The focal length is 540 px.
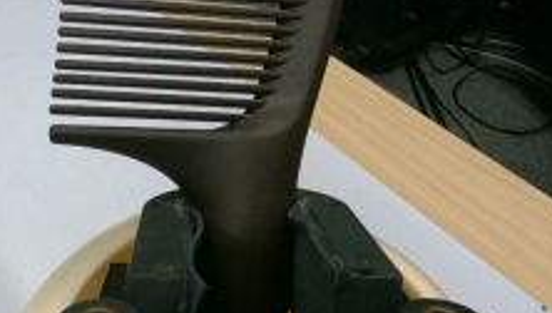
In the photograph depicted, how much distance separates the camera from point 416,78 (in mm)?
1600

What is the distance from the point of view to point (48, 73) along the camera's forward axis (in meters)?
0.320

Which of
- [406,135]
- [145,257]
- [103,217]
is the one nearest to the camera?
[145,257]

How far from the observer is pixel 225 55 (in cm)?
9.5

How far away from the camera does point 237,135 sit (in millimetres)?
91

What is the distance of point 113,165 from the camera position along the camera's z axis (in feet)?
0.883

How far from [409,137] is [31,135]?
22.9cm

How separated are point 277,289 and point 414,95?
151.4cm

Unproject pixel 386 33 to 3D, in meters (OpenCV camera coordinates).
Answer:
(0.292, -0.332, 1.564)

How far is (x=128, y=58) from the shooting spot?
92mm

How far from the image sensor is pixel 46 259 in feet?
0.720

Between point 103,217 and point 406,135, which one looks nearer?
point 103,217

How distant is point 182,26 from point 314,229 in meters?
0.042

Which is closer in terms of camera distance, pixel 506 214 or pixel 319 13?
pixel 319 13

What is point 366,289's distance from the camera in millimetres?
74

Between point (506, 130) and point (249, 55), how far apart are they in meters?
1.521

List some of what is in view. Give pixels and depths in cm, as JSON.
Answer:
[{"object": "dark comb", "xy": [254, 103], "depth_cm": 9.5}]

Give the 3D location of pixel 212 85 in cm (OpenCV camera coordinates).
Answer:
(-1.1, -1.2, 9.5)
